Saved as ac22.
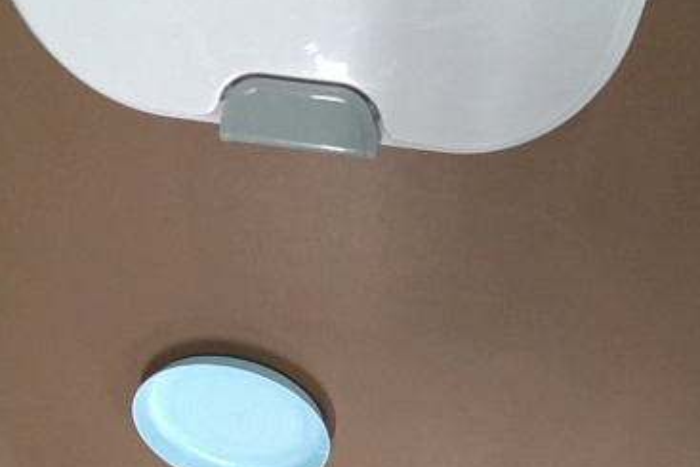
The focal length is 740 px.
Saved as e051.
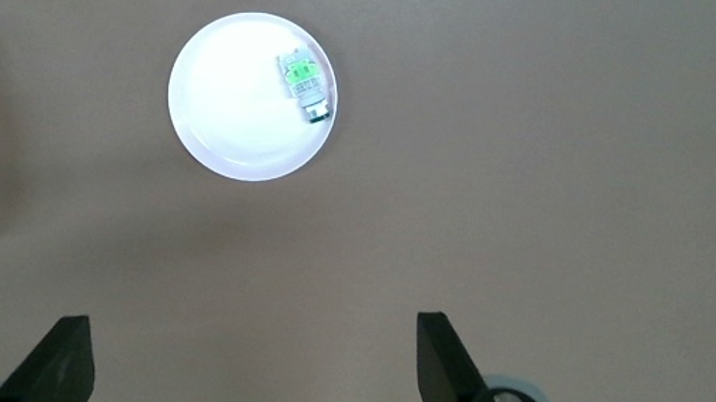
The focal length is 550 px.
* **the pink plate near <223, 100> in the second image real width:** 18.5 cm
